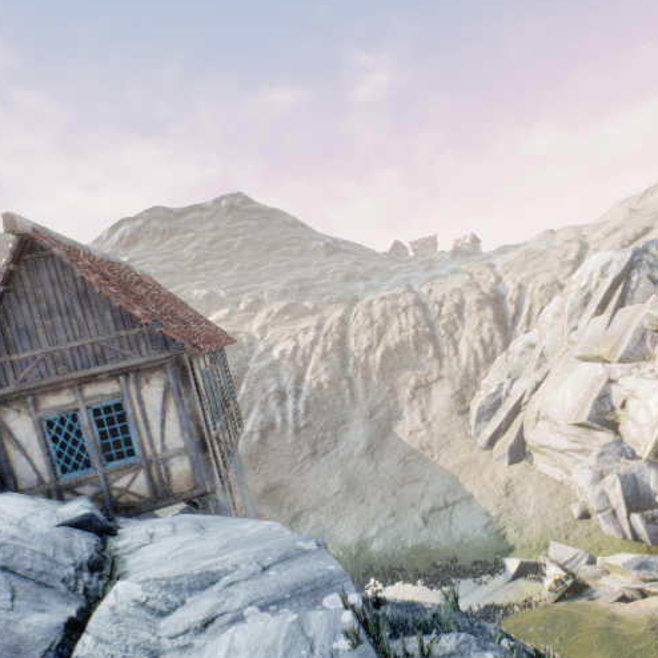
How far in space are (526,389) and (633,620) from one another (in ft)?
56.3

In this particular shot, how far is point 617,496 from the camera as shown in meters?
18.4

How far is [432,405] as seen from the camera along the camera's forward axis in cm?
3338

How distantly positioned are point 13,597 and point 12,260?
5904 mm

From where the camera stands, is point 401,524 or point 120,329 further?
point 401,524

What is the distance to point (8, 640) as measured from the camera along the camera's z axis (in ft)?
14.5

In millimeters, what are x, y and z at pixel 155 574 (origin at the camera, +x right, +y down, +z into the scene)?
(-2303, 3289, 5702)

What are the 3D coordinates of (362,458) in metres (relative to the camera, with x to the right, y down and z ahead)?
(2.49, 9.33, 29.97)

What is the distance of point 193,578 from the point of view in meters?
5.15

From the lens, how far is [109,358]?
872 cm

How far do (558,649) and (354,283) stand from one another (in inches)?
2349

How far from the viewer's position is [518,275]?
4786 centimetres

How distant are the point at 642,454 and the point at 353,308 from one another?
3991cm

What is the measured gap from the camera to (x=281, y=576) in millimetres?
4920

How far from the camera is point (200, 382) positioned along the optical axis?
32.4ft

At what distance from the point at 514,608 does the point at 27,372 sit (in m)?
17.4

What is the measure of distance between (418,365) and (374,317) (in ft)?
36.6

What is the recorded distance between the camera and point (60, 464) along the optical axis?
8794 mm

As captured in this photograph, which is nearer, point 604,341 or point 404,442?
point 604,341

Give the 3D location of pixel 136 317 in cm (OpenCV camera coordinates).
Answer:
(-384, -20, 883)

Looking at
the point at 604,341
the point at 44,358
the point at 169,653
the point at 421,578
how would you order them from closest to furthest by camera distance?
the point at 169,653 < the point at 44,358 < the point at 421,578 < the point at 604,341

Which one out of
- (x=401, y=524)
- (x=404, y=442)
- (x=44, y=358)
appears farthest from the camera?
(x=404, y=442)

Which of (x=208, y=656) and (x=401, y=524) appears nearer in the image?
(x=208, y=656)
